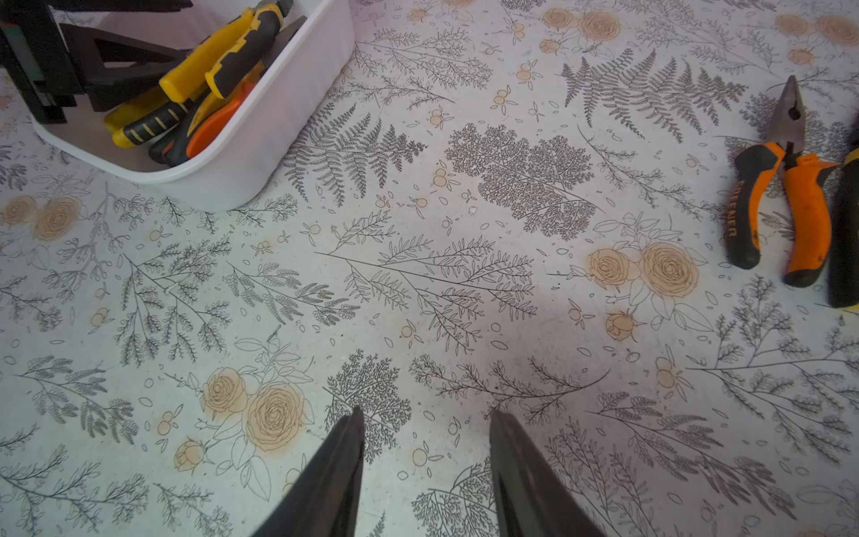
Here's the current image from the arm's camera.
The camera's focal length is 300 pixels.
gripper-frame up/down to the white storage box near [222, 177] (mm):
up 44
TCP to the pliers along tool axis (mm):
166
gripper advance to level with the white storage box (mm):
146
sideways and up-down fingertip shift to the pliers (mm):
right 242, up 52
end effector lateral offset to the white storage box (mm):
left 139
